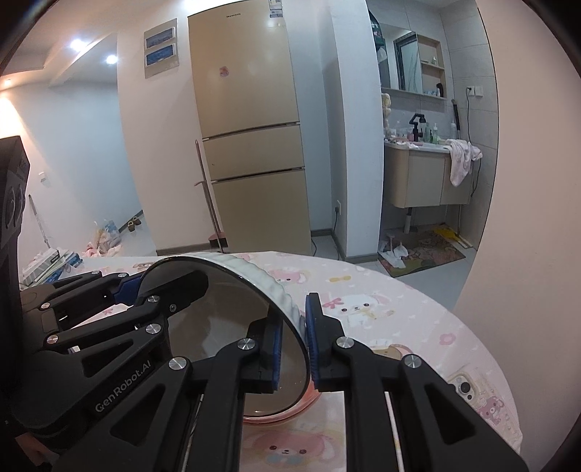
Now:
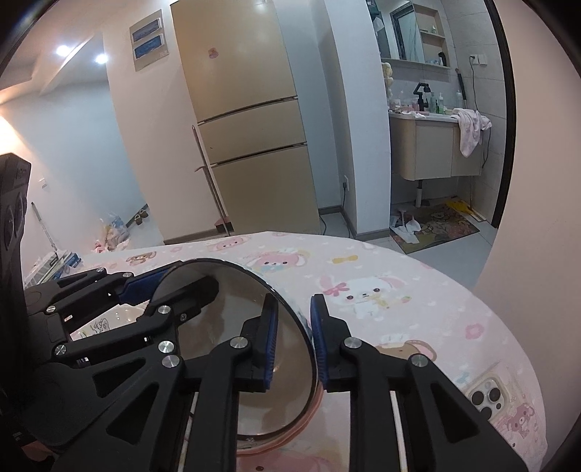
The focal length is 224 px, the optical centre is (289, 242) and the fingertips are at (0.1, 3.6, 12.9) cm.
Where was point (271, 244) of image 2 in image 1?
[275, 263]
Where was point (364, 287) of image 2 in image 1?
[356, 302]
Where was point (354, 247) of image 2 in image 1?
[348, 268]
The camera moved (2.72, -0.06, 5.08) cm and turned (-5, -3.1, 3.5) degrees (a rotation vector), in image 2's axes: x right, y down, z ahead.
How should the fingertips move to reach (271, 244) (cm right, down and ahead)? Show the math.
Match in image 1: (275, 263)
Lens distortion: small
Without the rotation = (275, 263) rotated by (5, 3.1, -3.5) degrees = (288, 244)
Shift in x = 288 - 271 = 17 px
Pixels from centre = 288 - 289 = -1 px
Depth = (focal length * move right - pixels from centre * move ahead) / shift = (224 * 2.72 - (-1) * 5.08) / 17 = (609.28 - (-5.08)) / 17 = 614.36 / 17 = 36.1 cm
Right of the camera = (x - centre x) * depth / focal length = (271 - 289) * 36.1 / 224 = -2.9 cm
Down from the camera = (y - centre y) * depth / focal length = (244 - 242) * 36.1 / 224 = 0.3 cm
From the fingertips = (right, down, depth) - fingertips = (-2.9, 0.3, 36.1) - (0.1, 3.6, 12.9) = (-3.0, -3.3, 23.2) cm
Would closing now pinch that exact spot? no
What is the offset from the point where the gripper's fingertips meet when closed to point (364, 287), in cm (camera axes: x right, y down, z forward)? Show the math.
Match in image 1: (356, 302)
Lens distortion: small
Without the rotation = (356, 302) rotated by (5, 3.1, -3.5) degrees = (371, 278)
Shift in y = 278 - 287 = -9 px, too small to triangulate
Estimated depth ~ 24.4 cm
Right of the camera ~ 8.7 cm
Down from the camera ~ 5.2 cm
From the fingertips = (right, down, depth) - fingertips = (8.7, 5.2, 24.4) - (0.1, 3.6, 12.9) = (8.6, 1.6, 11.5) cm
Would closing now pinch that exact spot? no
